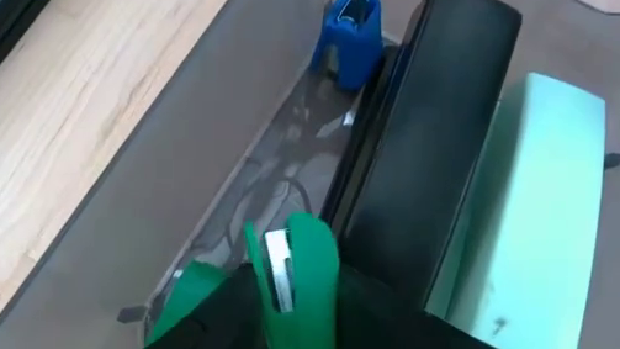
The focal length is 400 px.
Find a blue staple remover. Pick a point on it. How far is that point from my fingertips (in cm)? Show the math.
Where the fingertips would meet: pixel (292, 277), depth ≈ 11.0 cm
Blue staple remover: pixel (353, 37), depth ≈ 14.2 cm
Forward = object depth - fingertip depth = 14.2 - 11.0 = 3.2 cm
Right of the fingertips ≈ 2.5 cm
Down from the fingertips ≈ -8.0 cm
Straight-line distance = sqrt(forward^2 + right^2 + down^2) = sqrt(3.2^2 + 2.5^2 + (-8.0)^2) = 9.0 cm
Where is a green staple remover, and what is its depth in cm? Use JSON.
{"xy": [297, 289], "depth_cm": 9.4}
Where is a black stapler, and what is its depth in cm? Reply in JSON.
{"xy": [432, 128], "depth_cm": 11.8}
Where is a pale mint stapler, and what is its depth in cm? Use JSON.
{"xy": [530, 216], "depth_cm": 11.1}
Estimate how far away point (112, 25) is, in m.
0.184
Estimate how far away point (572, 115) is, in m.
0.126
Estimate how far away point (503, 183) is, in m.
0.120
